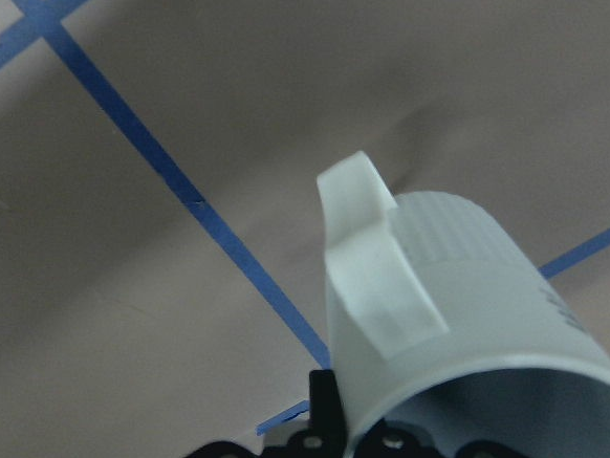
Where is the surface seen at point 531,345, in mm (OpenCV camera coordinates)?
(49, 25, 106)

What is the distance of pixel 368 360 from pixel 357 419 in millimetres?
14

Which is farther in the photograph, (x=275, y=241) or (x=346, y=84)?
(x=275, y=241)

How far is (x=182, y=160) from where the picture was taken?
21.8cm

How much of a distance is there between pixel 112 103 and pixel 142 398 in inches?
6.44

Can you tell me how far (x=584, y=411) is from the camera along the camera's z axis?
0.473 feet

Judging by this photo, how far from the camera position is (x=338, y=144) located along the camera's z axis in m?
0.22

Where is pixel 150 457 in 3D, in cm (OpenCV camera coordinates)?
(-9.3, 13.7, 29.1)

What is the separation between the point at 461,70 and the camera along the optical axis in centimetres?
21.1

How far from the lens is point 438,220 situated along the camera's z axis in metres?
0.16

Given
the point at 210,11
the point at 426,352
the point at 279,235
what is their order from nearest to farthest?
1. the point at 426,352
2. the point at 210,11
3. the point at 279,235

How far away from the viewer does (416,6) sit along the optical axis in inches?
7.85

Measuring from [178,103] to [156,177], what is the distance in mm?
36

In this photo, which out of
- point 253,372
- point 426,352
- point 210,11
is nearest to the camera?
point 426,352

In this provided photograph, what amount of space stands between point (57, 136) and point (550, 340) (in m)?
0.20

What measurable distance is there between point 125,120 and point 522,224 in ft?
0.64

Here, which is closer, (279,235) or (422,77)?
(422,77)

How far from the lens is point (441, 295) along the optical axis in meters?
0.12

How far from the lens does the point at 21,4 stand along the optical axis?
0.19 metres

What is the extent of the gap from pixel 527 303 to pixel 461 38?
0.13m

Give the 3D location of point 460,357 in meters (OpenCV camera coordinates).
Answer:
(0.034, 0.028, 0.106)

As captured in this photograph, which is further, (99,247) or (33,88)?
(99,247)

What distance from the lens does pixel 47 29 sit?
0.630 ft
